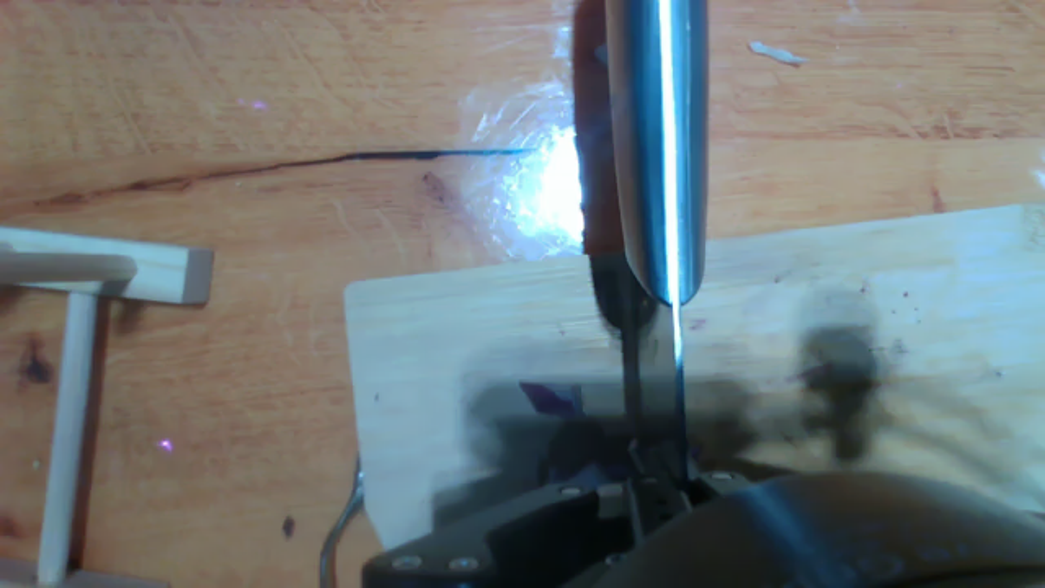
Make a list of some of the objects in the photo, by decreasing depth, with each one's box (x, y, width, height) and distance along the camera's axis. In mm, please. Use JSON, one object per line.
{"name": "purple vegetable piece", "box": [519, 382, 62, 36], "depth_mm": 265}
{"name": "wooden cutting board", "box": [345, 204, 700, 343], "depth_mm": 262}

